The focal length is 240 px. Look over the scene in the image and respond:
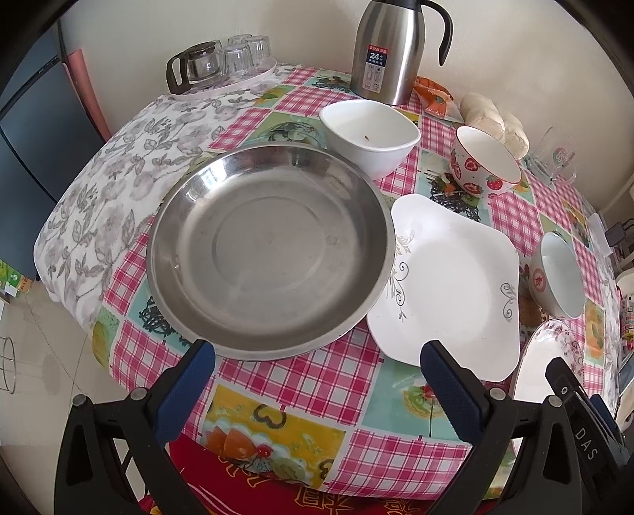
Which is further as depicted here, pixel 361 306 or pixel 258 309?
pixel 258 309

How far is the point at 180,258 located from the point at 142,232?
84 mm

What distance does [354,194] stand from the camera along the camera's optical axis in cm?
24.6

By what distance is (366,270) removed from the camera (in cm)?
21.5

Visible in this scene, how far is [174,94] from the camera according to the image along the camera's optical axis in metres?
0.371

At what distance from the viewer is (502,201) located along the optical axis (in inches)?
11.22

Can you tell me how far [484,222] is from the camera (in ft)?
0.861

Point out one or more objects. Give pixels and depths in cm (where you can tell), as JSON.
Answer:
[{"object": "strawberry bowl", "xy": [484, 166]}, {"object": "white square plate", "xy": [456, 285], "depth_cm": 21.9}, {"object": "white bowl", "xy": [369, 135], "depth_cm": 30.1}, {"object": "steel thermos jug", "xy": [390, 48]}, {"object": "steel plate", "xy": [270, 254], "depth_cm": 23.3}]

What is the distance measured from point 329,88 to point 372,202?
341 millimetres

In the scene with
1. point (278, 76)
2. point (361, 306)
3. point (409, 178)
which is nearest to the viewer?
point (361, 306)

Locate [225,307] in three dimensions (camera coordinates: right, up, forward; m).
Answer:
(-0.082, -0.032, 0.208)

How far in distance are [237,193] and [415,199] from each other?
199mm

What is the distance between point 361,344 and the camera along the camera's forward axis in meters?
0.200

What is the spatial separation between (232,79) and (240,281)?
469mm

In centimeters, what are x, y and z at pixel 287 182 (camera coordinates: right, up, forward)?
(-3.4, 10.5, 27.0)

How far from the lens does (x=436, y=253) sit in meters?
0.232

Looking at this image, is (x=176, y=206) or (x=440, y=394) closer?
(x=440, y=394)

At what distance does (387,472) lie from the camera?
15.0 cm
